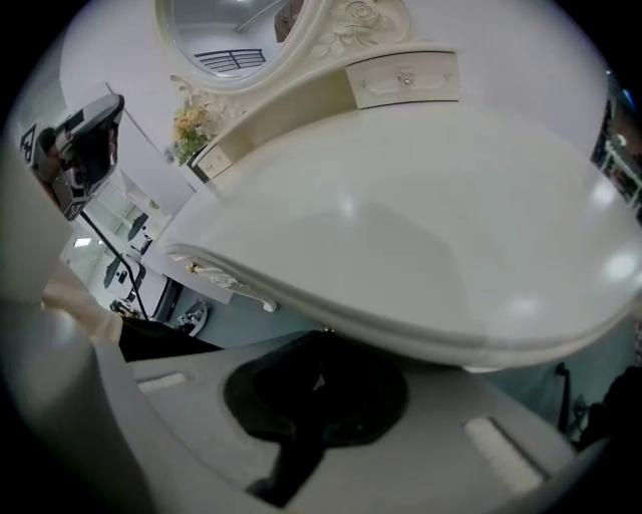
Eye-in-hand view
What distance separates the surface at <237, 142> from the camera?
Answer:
About 14.4 inches from the camera.
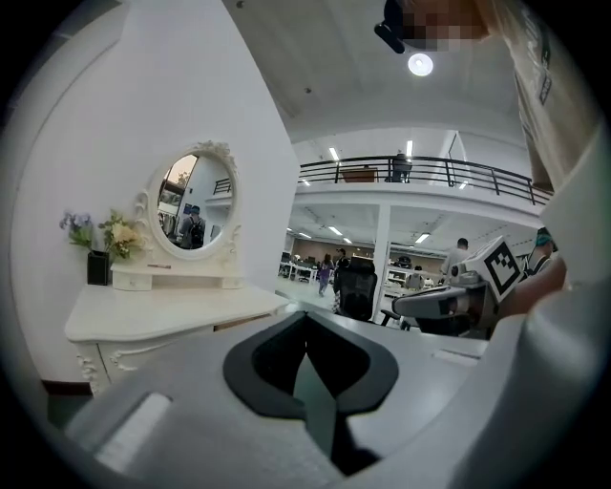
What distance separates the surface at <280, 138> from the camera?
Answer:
About 47.7 inches from the camera.
